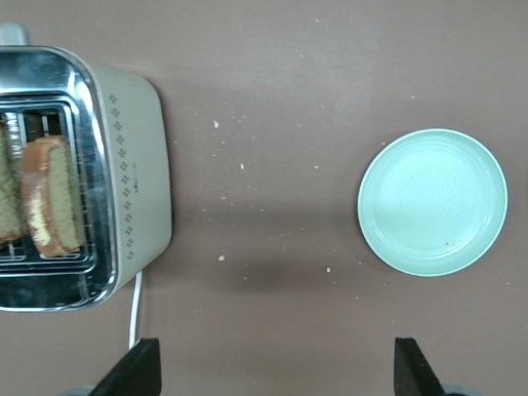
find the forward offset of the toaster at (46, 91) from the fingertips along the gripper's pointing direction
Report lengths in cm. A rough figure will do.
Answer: Roughly 19 cm
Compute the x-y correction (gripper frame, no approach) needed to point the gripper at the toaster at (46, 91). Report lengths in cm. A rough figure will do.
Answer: 22 cm to the left and 14 cm up
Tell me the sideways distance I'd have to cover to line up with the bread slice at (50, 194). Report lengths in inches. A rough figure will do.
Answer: 8 in to the left
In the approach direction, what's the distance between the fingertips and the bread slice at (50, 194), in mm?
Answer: Roughly 163 mm
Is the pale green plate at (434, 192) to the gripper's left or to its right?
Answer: Right
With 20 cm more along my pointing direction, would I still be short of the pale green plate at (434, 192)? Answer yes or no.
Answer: Yes
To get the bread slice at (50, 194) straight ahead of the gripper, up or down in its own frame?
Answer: Up
